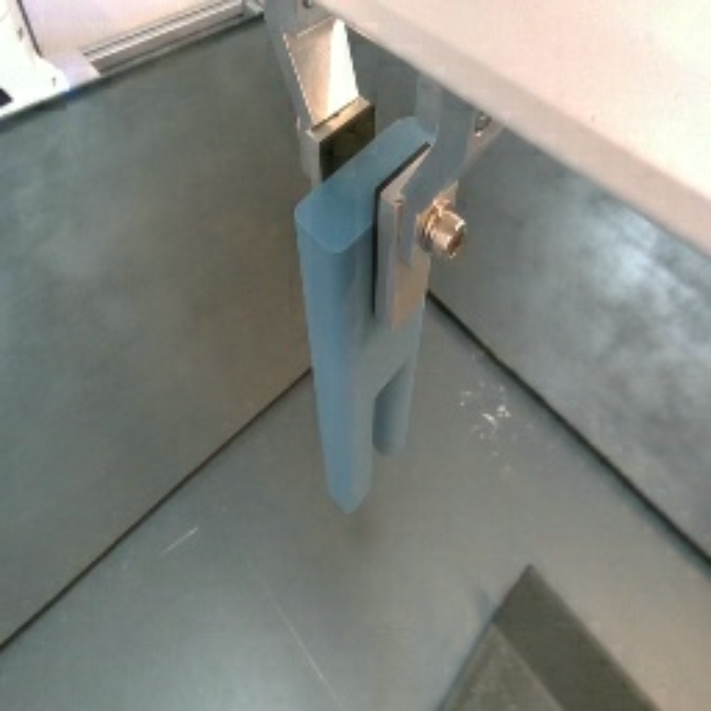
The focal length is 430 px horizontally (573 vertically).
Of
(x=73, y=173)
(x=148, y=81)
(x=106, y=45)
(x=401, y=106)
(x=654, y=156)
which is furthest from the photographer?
(x=106, y=45)

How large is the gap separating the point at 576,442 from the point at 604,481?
0.101 feet

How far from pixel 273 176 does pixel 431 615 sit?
280 mm

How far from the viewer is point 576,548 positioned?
1.073 ft

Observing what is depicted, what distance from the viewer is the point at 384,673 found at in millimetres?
281

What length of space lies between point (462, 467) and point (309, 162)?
0.267 meters

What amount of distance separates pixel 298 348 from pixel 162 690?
0.682 feet

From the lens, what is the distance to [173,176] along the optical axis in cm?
31.5

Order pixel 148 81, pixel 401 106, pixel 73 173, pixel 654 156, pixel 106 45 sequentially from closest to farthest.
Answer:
1. pixel 654 156
2. pixel 73 173
3. pixel 148 81
4. pixel 401 106
5. pixel 106 45

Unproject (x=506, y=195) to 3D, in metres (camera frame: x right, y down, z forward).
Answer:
(0.149, -0.112, 0.404)

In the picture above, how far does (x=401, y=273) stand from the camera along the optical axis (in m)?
0.139

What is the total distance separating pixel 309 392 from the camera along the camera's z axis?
380 millimetres

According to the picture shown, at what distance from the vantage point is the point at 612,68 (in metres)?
0.061

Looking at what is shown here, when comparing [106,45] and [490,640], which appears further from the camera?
[106,45]

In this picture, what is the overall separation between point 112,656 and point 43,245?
20.3 cm

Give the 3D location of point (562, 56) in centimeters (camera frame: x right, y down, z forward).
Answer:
(3.2, -3.3, 6.4)

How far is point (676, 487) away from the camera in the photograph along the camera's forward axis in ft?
1.085

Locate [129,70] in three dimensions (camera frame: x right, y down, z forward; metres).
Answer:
(-0.153, -0.150, 0.302)

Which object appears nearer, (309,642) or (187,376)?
(309,642)

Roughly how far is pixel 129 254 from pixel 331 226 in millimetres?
225

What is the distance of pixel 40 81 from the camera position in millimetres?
400

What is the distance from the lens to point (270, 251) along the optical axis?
358 mm
